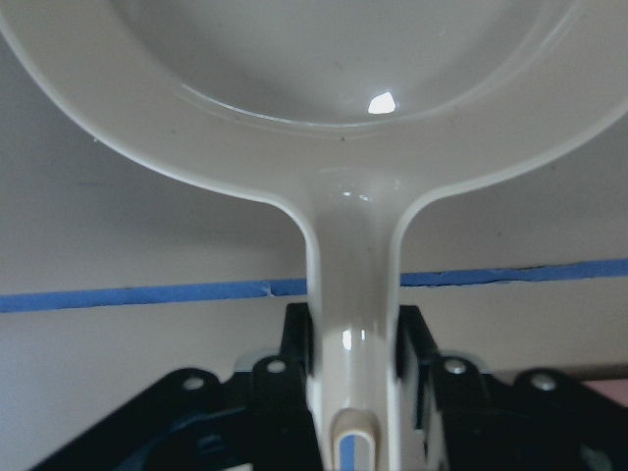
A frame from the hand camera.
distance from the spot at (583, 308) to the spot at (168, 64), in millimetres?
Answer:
Straight-line distance, the spot at (583, 308) to the spot at (168, 64): 234 mm.
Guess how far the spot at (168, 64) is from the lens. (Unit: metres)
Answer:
The distance from the camera to the spot at (168, 64) is 0.180 m.
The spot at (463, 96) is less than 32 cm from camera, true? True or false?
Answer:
true
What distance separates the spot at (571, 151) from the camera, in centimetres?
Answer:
From the lens, the spot at (571, 151) is about 21.2 cm away.
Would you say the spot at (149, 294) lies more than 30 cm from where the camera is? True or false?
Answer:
false
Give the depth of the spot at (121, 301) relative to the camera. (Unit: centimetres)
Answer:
The camera sees the spot at (121, 301) at a depth of 22.0 cm.
